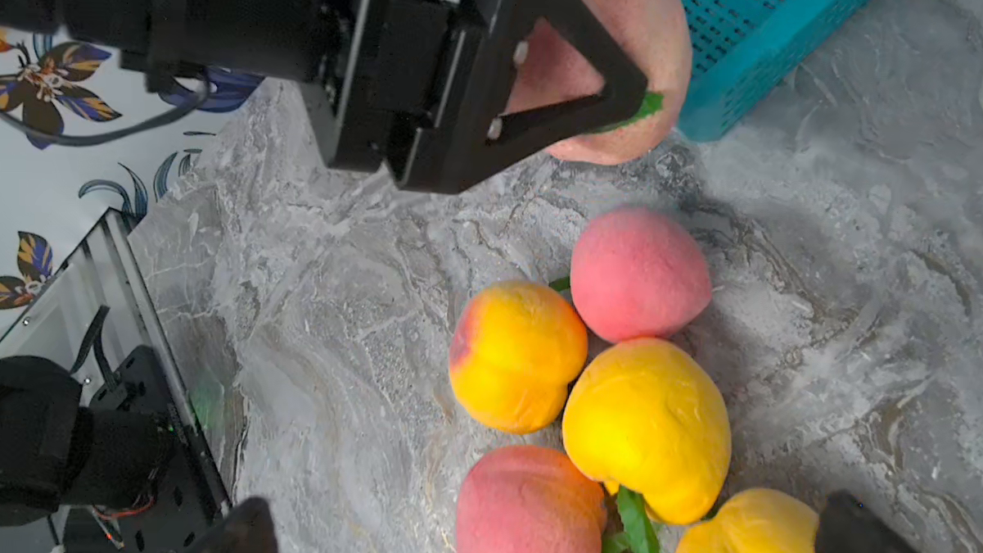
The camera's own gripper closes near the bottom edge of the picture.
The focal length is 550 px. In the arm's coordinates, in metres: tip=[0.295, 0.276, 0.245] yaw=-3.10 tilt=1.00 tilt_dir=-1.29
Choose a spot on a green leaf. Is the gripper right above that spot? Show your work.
Green leaf: at (633, 509)
Going straight down, the gripper lands at: (692, 534)
Offset right in the image ≈ -0.026 m
Offset up in the image ≈ 0.009 m
Image right, in the arm's axes = (cos(yaw), sin(yaw)) = (cos(-3.10), sin(-3.10)) = (-0.999, -0.042)
Image up, in the arm's axes = (-sin(yaw), cos(yaw)) = (0.042, -0.999)
Move = offset right × image right + offset up × image up = -0.026 × (-0.999, -0.042) + 0.009 × (0.042, -0.999) = (0.026, -0.008) m
Target = tip + move = (0.295, 0.276) + (0.026, -0.008) = (0.321, 0.268) m
Distance to move = √(0.026² + (-0.008)²) = 0.027 m
Lined up (within 0.02 m)? 0.027 ≥ 0.02, so no
